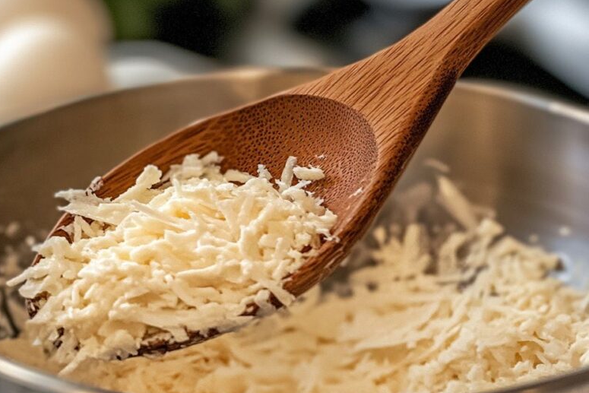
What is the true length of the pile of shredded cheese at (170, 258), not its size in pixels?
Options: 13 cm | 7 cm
7 cm
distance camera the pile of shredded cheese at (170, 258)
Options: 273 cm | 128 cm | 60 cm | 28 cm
28 cm
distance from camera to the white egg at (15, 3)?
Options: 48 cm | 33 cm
48 cm
